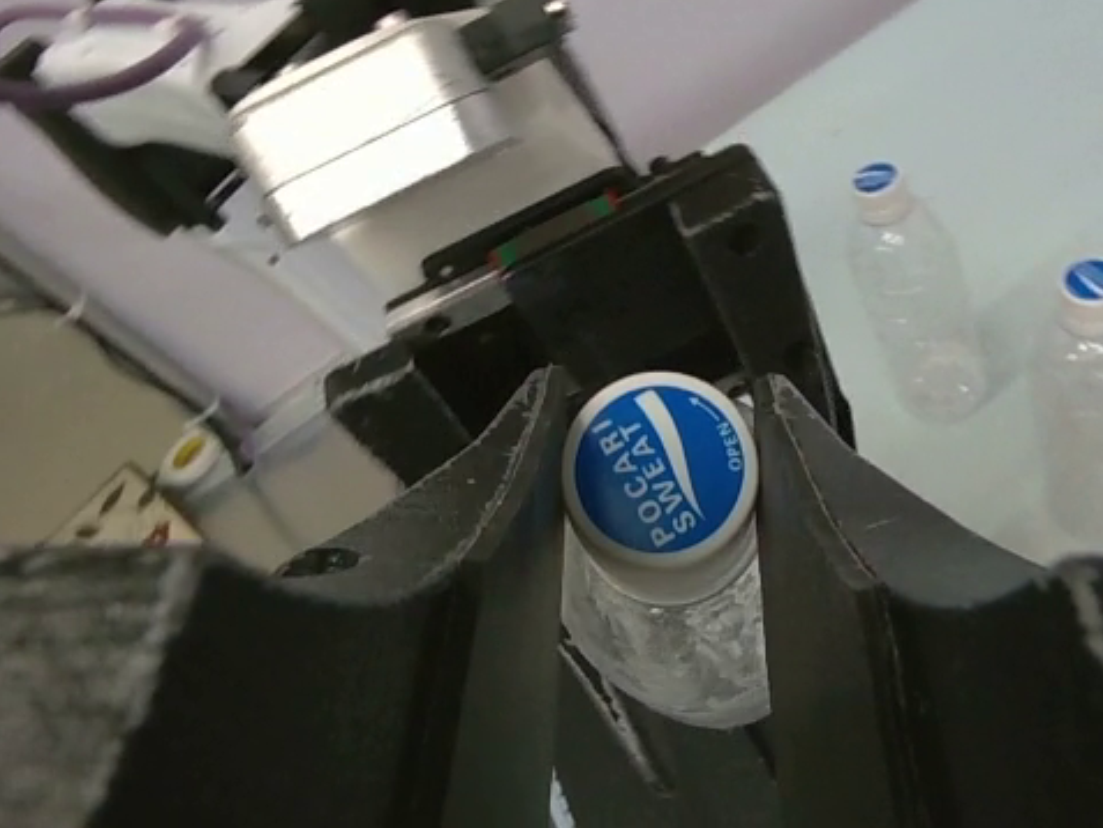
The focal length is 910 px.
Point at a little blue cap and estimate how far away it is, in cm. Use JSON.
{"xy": [660, 477], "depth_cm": 12.3}
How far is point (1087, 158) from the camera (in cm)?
72.4
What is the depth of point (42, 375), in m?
1.16
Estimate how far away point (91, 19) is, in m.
0.41
